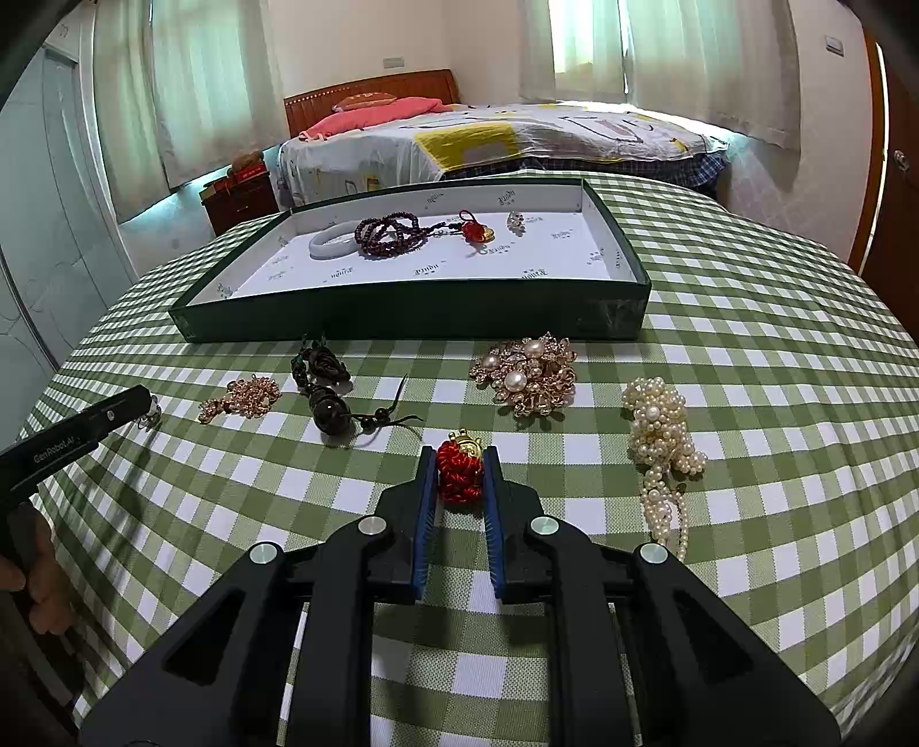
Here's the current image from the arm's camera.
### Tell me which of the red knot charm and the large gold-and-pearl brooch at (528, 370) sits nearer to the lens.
The large gold-and-pearl brooch.

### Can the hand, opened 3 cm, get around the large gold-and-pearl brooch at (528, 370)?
No.

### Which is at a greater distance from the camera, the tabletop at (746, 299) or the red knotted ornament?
The tabletop.

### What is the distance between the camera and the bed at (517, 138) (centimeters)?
60.2 cm.

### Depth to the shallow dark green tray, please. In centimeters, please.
18.0 cm.

